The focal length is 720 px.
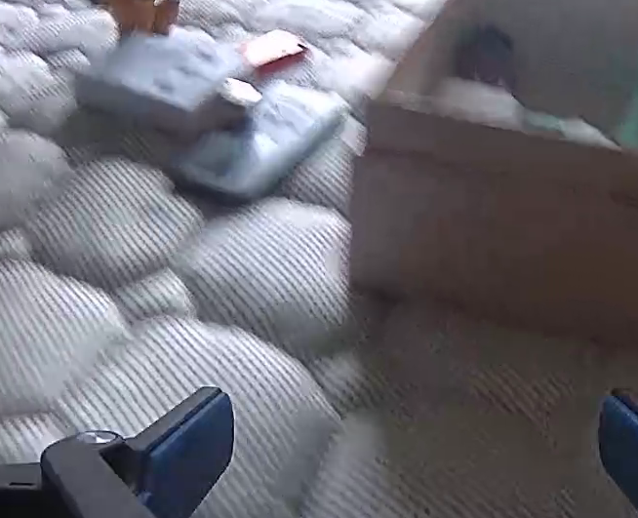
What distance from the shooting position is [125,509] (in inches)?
3.03

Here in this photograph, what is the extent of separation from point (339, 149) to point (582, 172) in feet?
0.435

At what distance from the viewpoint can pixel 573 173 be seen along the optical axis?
7.46 inches

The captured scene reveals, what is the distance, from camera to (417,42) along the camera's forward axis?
9.62 inches

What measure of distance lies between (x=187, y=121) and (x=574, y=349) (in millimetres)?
181

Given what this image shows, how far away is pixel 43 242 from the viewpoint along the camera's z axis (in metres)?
0.256

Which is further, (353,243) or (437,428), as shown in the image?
(353,243)

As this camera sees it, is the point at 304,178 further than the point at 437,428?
Yes

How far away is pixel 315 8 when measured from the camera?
434 millimetres

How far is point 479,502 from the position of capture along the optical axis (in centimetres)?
17.6

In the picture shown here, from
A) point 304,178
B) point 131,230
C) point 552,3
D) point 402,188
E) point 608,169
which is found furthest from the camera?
point 552,3

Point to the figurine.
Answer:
[143,8]

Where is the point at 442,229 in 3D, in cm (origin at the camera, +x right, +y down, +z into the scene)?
(3.7, -0.9, 21.7)

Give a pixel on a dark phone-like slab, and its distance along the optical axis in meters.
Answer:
(258, 145), 0.293 meters

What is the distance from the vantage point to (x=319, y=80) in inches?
13.89

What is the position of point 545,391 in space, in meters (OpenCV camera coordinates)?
(0.066, 0.040, 0.205)

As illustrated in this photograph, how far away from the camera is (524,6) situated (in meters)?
0.346

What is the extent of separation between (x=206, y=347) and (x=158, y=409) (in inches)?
1.11

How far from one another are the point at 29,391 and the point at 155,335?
1.68 inches
